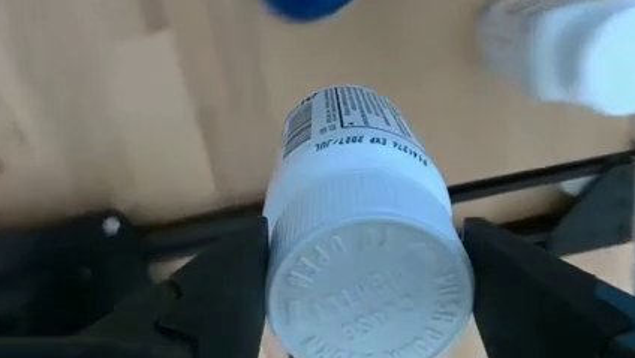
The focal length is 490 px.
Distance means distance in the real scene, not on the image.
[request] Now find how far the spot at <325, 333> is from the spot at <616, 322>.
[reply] approximately 5.8 cm
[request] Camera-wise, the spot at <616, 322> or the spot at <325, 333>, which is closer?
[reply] the spot at <616, 322>
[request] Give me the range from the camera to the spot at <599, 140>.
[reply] approximately 26.9 cm
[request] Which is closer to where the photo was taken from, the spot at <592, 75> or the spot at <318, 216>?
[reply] the spot at <318, 216>
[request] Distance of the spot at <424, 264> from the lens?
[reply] approximately 9.8 cm
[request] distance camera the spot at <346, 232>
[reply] approximately 9.5 cm
